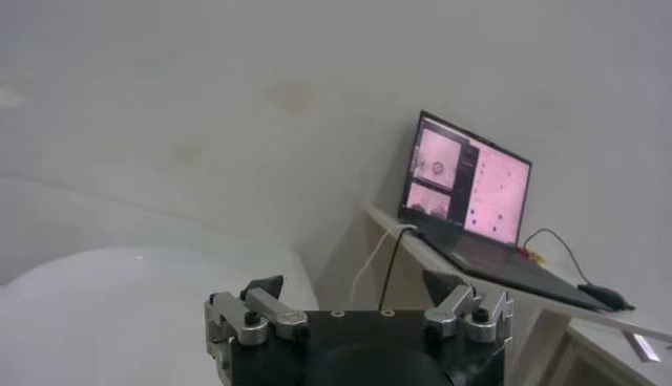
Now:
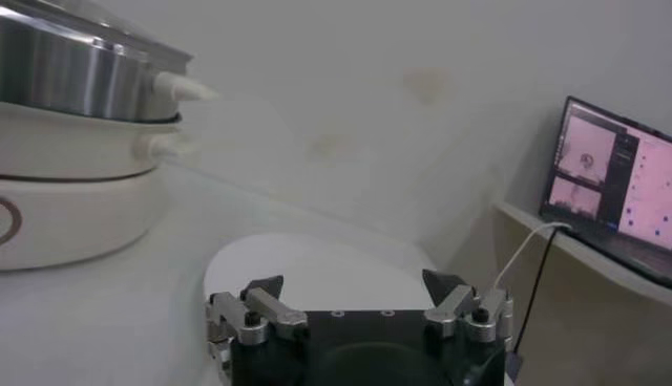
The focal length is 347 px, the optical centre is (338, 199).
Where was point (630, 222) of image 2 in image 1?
[473, 221]
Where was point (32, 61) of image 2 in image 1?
out of view
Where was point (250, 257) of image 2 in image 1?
[75, 274]
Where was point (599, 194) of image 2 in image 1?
[448, 197]
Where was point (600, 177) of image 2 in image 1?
[449, 183]
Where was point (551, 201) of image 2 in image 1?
[408, 205]
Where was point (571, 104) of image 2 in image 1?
[424, 118]
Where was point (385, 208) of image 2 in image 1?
[259, 214]
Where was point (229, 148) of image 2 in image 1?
[80, 155]
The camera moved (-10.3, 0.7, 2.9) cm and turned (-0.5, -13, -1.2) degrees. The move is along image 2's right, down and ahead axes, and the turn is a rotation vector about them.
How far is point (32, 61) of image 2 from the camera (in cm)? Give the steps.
Same point in image 1: out of view, so can't triangulate
Depth ~ 25.0 cm
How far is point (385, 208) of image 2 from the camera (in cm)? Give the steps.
Same point in image 1: (259, 214)
Lens distortion: small
Without the rotation = (259, 214) rotated by (0.5, 13, 1.2) degrees = (339, 210)
Shift in x = 339 - 385 = -46 px
Pixels from centre = 339 - 338 = 1 px
Depth = (focal length * move right - pixels from centre * move ahead) / shift = (347 * (-10.3) - 1 * 2.9) / (-46) = (-3574.1 - 2.9) / (-46) = -3577 / (-46) = 77.8 cm
